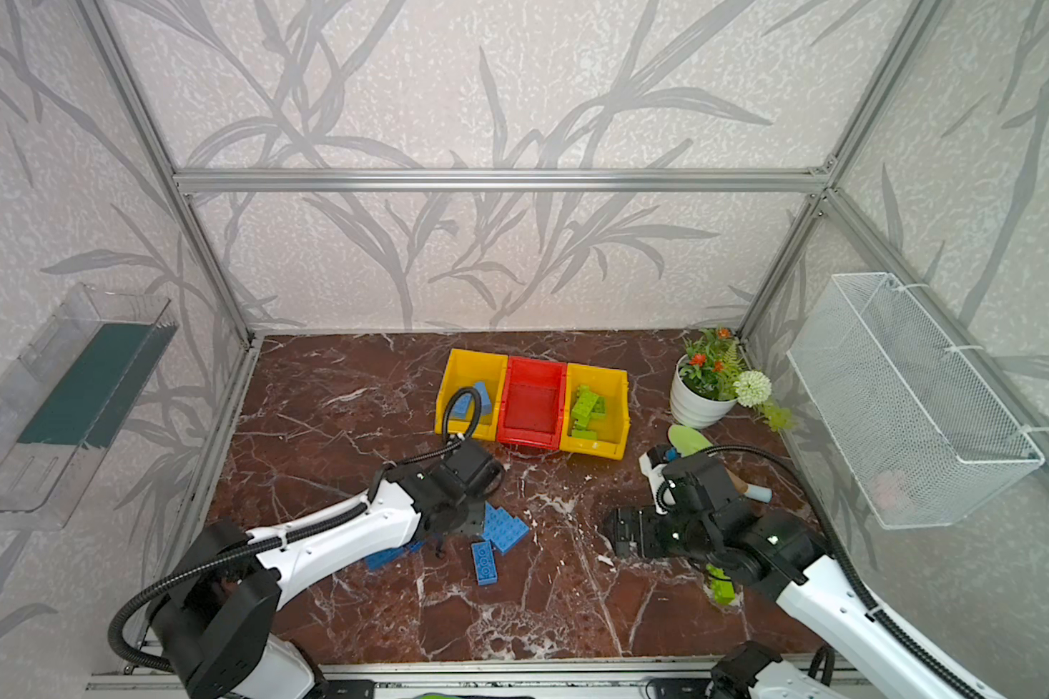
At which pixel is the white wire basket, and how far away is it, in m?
(917, 456), 0.776 m
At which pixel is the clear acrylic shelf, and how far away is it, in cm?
(18, 462), 64.8 cm
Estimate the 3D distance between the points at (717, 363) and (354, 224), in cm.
74.8
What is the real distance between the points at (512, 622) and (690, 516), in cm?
37.1
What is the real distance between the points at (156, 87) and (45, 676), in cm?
88.2
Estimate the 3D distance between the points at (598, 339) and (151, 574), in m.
1.01
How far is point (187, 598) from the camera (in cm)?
44.7
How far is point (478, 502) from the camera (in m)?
0.77
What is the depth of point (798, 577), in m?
0.50
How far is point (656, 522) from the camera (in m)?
0.69
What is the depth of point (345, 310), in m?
1.22
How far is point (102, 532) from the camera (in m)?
0.81
